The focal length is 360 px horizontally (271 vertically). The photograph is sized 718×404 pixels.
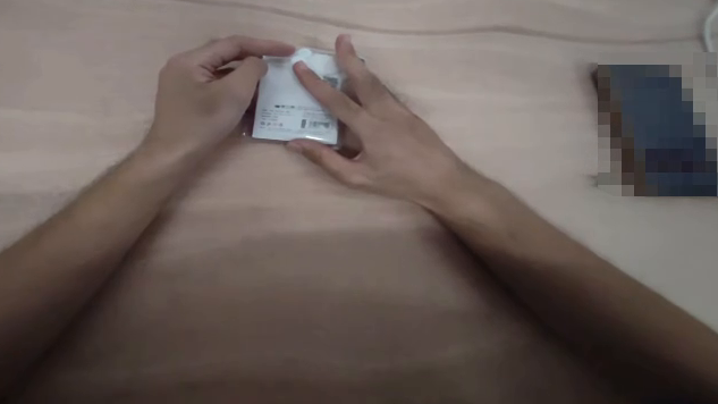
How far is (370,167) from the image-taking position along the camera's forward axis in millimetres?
260

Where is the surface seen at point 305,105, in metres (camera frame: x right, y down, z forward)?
(-0.040, -0.097, 0.262)

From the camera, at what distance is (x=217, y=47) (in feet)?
0.659

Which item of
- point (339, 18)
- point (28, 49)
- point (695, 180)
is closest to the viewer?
point (28, 49)

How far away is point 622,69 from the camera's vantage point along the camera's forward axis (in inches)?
14.98

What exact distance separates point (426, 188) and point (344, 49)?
146mm

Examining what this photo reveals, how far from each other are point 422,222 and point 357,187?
0.235 feet

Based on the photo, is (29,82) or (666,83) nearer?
(29,82)

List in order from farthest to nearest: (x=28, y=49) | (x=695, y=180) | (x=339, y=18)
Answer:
(x=695, y=180) > (x=339, y=18) > (x=28, y=49)

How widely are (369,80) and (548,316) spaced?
242 millimetres

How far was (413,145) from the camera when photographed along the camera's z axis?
10.03 inches

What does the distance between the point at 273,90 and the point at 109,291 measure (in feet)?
0.718

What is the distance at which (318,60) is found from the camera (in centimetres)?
25.7

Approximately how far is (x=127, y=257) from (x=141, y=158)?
95 mm

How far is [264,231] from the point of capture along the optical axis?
26.5 centimetres

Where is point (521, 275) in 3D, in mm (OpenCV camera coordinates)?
(101, 60, 289)

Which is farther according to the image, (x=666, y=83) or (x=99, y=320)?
(x=666, y=83)

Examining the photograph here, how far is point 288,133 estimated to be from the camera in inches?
10.50

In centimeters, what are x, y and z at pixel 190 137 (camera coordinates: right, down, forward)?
(-10.3, -5.1, 19.9)

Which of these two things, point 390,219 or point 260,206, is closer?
point 260,206

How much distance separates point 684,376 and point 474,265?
0.127m

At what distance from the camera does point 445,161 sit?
26.8 centimetres

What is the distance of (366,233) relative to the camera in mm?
292
